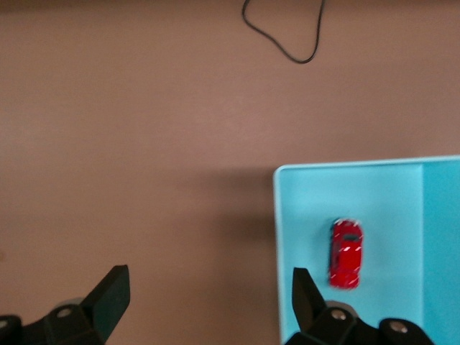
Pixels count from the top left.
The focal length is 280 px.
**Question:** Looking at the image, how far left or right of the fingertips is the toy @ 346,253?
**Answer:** Roughly 18.1 cm to the right for the toy @ 346,253.

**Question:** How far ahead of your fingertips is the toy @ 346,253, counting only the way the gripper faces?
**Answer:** Approximately 23.2 cm.

